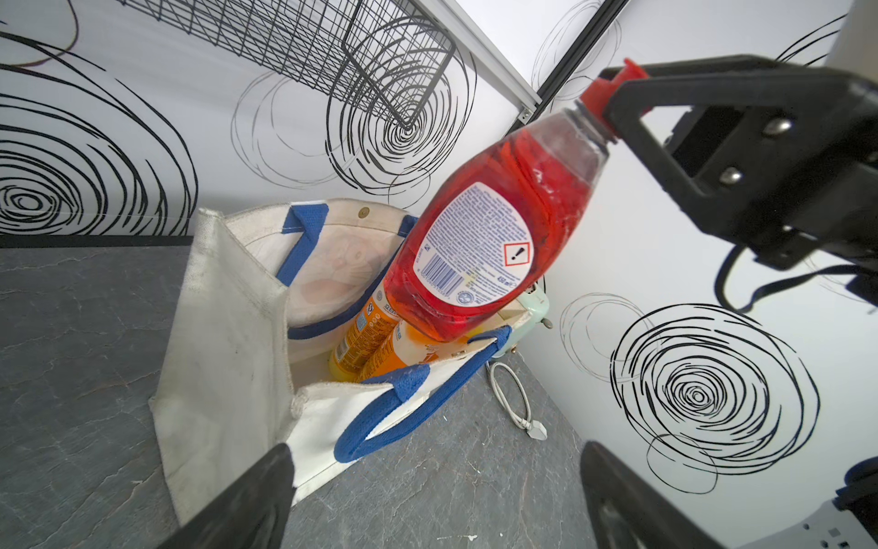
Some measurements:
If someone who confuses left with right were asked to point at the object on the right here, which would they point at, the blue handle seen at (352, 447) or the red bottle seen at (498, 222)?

The blue handle

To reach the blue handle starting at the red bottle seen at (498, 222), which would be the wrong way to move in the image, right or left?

Right

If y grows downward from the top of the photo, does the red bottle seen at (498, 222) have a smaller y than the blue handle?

Yes

